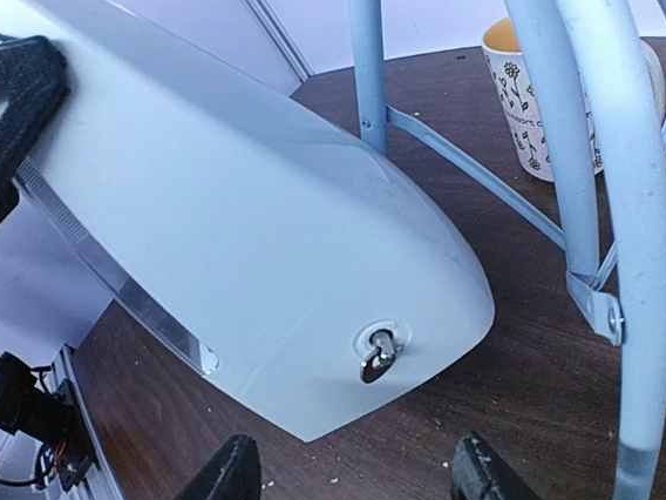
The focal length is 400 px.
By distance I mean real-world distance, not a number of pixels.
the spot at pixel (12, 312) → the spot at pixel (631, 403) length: 75.5 centimeters
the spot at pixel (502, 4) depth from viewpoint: 44.4 centimeters
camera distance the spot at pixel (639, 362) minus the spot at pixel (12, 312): -44.5 centimeters
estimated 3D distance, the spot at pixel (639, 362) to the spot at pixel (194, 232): 11.3 centimeters
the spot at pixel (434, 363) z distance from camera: 14.1 centimeters
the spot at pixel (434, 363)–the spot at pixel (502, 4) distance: 52.6 centimeters
